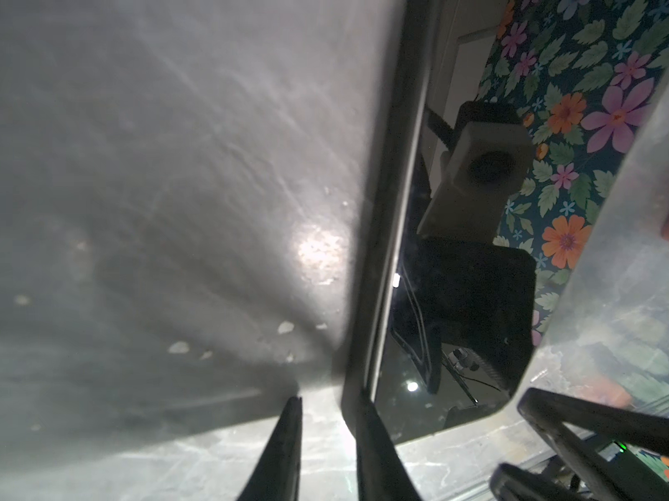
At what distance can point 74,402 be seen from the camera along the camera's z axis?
0.065 metres

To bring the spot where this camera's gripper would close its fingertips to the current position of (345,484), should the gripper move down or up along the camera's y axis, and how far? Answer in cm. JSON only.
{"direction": "down", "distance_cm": 6.0}

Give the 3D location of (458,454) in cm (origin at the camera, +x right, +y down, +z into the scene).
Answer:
(8.2, 12.7, 18.4)

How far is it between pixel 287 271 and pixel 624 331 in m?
0.250

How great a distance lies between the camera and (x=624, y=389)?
27.5cm

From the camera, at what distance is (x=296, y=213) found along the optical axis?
0.064 metres

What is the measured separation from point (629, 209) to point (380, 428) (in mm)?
139

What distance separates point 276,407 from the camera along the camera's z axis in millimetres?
94

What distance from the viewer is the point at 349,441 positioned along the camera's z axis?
123mm

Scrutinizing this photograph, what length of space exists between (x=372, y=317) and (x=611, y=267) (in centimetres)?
14.4

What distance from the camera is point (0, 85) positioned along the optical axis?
39mm

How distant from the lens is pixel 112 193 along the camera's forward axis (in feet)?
0.163

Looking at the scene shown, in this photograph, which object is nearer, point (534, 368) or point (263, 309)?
point (263, 309)

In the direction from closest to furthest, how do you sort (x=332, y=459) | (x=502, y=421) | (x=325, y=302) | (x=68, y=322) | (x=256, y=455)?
(x=68, y=322)
(x=325, y=302)
(x=256, y=455)
(x=332, y=459)
(x=502, y=421)

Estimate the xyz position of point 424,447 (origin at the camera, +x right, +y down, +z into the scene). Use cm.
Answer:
(5.1, 10.5, 15.7)

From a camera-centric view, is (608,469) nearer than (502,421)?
Yes

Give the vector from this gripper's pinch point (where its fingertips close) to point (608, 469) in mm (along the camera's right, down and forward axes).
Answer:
(105, 25, 11)

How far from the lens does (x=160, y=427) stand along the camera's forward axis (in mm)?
79

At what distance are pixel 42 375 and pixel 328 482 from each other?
4.89 inches

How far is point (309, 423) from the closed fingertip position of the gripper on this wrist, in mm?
17

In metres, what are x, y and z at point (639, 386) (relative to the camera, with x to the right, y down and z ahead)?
(0.318, 0.132, 0.293)

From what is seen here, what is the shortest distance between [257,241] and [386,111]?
0.040 m

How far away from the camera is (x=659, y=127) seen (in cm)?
10.2

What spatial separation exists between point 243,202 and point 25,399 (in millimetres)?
64

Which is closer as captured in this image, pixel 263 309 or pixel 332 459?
pixel 263 309

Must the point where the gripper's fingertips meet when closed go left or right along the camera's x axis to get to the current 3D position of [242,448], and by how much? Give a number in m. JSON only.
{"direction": "left", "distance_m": 0.030}

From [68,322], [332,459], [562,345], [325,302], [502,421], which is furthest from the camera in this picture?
[502,421]
